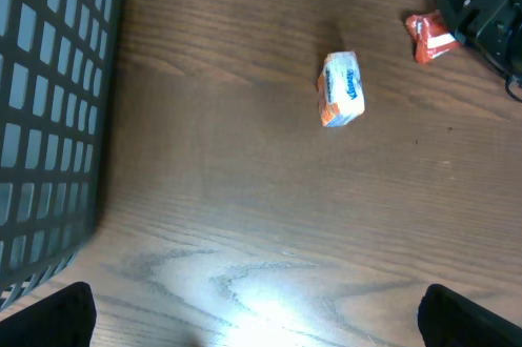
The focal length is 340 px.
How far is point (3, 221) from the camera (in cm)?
20.8
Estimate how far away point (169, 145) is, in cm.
37.2
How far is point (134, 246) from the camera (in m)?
0.371
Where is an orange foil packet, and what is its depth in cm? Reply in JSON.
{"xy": [435, 40], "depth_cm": 33.9}
